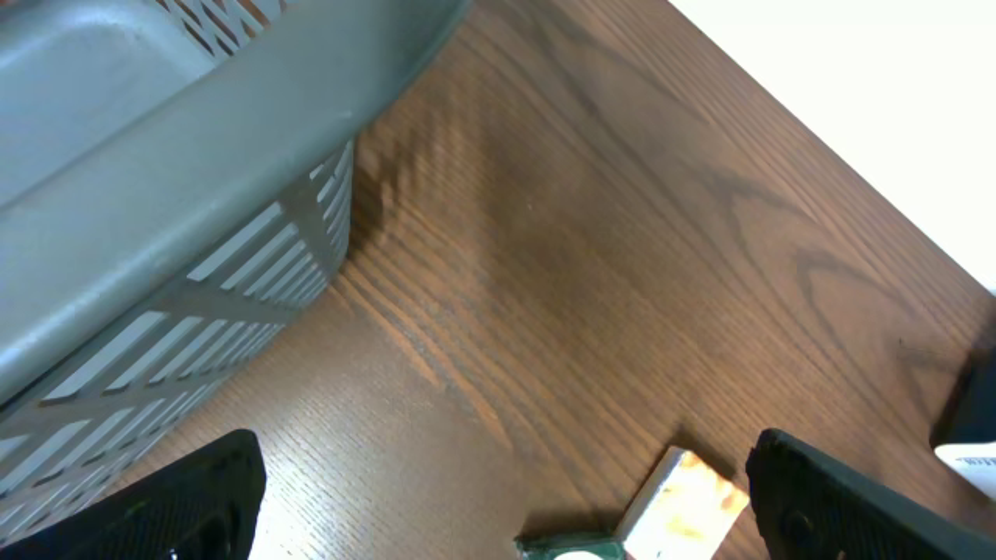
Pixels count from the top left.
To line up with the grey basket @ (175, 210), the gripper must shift left.
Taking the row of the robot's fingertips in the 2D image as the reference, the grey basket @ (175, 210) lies above it.
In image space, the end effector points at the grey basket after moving up.
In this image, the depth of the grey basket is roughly 7.9 cm.
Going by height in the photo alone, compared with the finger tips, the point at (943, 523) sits lower.
